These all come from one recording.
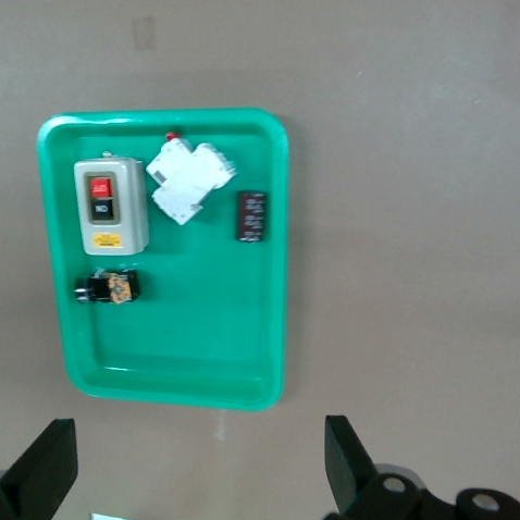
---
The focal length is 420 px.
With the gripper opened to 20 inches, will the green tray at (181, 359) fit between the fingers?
yep
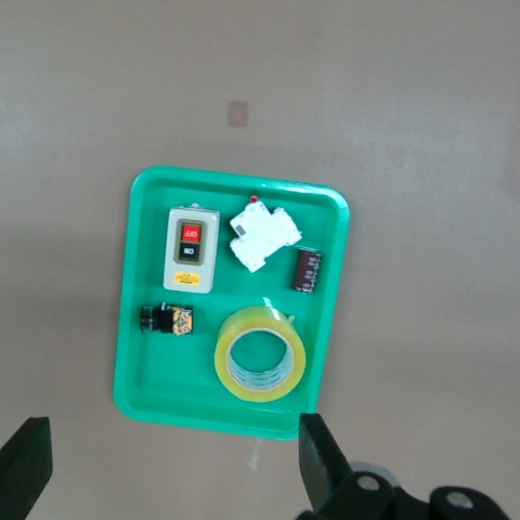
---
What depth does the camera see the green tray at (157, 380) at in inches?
22.7 inches
